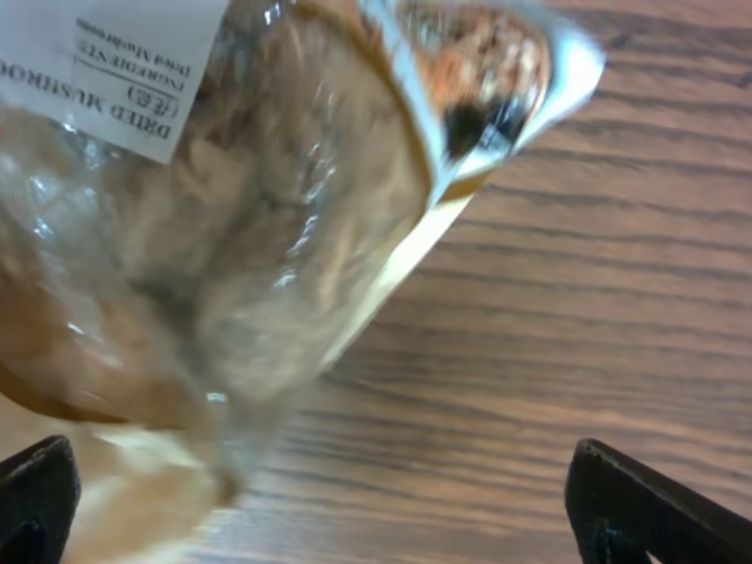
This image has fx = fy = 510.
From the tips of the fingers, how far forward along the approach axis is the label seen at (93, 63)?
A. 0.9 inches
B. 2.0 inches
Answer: B.
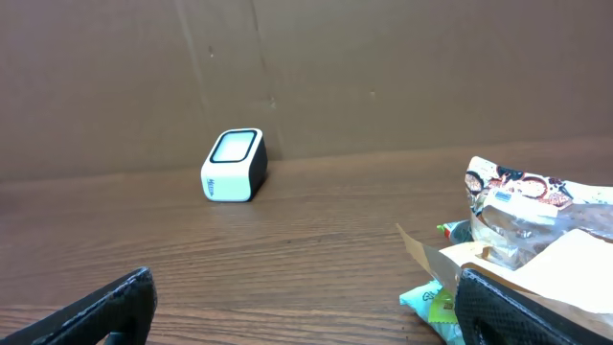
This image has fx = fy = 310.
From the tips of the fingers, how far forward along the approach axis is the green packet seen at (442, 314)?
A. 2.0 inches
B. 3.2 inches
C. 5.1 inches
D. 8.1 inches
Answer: B.
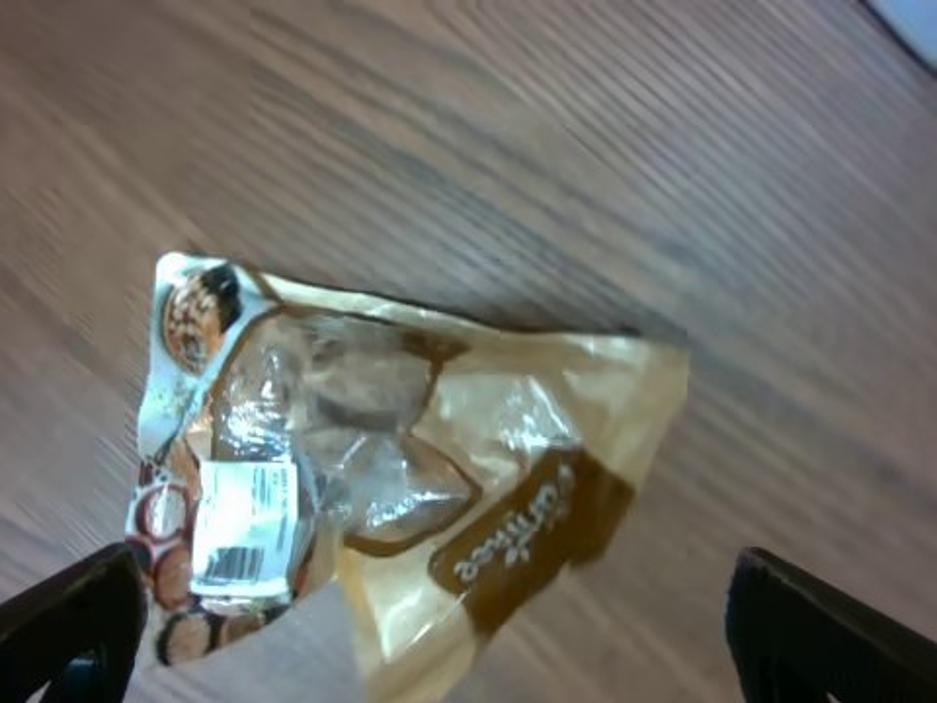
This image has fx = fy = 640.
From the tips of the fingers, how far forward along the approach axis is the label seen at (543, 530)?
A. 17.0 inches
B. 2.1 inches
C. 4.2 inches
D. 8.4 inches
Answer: C.
